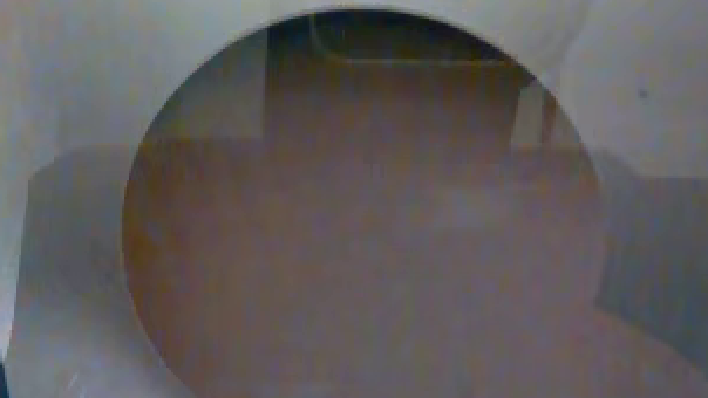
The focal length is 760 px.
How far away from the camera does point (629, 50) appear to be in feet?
0.243

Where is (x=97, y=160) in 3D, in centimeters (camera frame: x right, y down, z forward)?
(-2.6, -0.4, 7.8)

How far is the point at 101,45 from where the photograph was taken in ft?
0.244

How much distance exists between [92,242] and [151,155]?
0.012 meters

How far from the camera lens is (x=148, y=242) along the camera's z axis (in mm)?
80

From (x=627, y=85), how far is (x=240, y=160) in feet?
0.127

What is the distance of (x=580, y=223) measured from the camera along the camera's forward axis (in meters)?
0.079

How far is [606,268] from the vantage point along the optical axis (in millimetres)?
81

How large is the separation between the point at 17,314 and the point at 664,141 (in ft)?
0.232

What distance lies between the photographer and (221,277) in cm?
8.1

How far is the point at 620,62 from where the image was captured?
7.4 centimetres

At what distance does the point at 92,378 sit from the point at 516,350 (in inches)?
1.88

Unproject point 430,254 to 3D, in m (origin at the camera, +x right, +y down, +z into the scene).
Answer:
(0.008, 0.006, 0.080)

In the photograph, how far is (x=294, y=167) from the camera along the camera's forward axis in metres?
0.078
